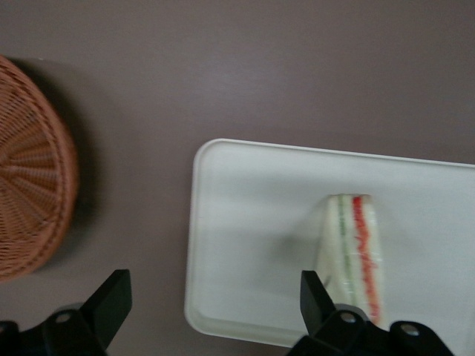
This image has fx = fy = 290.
<question>Should you shift left or right to be lined up with the basket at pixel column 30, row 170? Reply in plain English.</question>
<answer>The basket? left.</answer>
<question>Which way should the end effector shift to line up with the sandwich, left or right? Reply in plain English.</question>
<answer>Easy: right.</answer>
<question>What is the current distance between the fingertips and the tray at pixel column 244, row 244? Roughly is fine. Reply in plain English.</question>
<answer>Estimated at 21 cm.</answer>
